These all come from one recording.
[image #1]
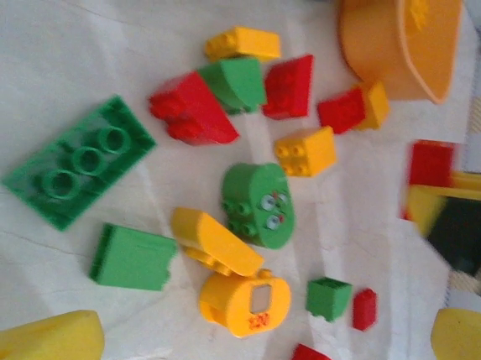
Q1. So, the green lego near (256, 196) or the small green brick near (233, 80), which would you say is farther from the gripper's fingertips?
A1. The small green brick

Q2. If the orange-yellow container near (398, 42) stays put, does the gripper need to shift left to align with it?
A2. No

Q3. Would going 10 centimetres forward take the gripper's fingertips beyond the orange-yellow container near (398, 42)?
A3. No

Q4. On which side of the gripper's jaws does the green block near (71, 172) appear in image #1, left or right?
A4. Left

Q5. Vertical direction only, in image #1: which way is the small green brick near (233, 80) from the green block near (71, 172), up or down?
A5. Up

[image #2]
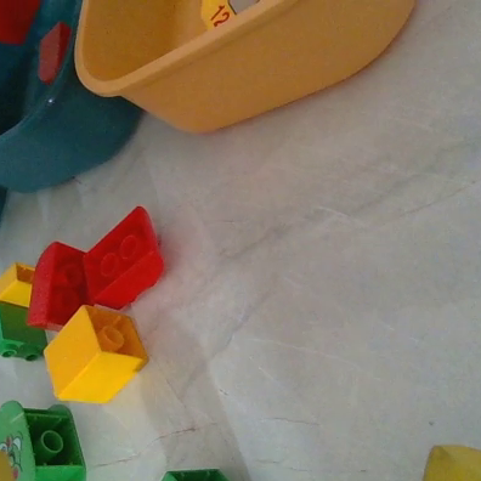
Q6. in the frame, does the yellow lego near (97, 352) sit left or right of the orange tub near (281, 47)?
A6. Left

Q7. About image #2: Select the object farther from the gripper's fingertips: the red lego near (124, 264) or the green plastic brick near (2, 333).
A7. The green plastic brick

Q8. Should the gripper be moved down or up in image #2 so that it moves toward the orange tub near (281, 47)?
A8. Up

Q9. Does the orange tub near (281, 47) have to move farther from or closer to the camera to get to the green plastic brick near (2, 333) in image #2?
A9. Farther

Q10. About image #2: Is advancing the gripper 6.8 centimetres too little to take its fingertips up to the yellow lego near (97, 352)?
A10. Yes

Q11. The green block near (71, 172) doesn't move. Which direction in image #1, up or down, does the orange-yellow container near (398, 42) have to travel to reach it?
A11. Down

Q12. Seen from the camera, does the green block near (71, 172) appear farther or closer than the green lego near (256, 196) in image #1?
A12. Closer

